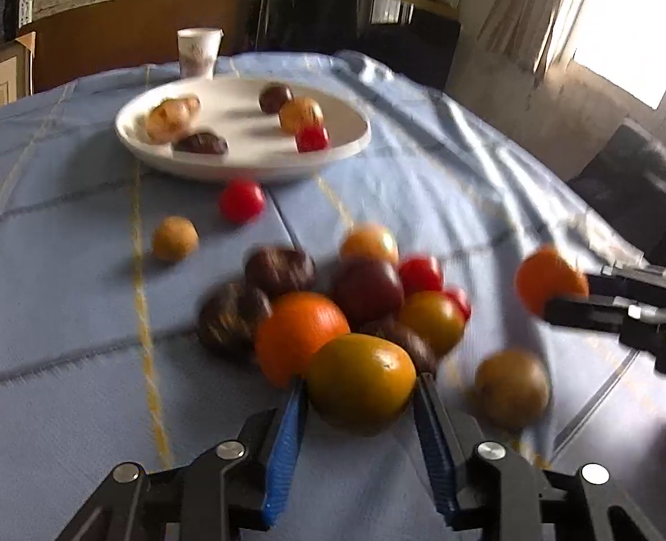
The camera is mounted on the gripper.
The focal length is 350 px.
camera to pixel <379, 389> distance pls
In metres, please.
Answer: 0.110 metres.
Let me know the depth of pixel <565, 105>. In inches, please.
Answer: 45.7 inches.
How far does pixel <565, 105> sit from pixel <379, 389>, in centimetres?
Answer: 162.5 centimetres.
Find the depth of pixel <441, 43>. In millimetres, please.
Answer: 1384 millimetres.
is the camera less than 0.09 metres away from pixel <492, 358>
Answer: No.
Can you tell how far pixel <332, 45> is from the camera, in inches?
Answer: 48.3 inches.
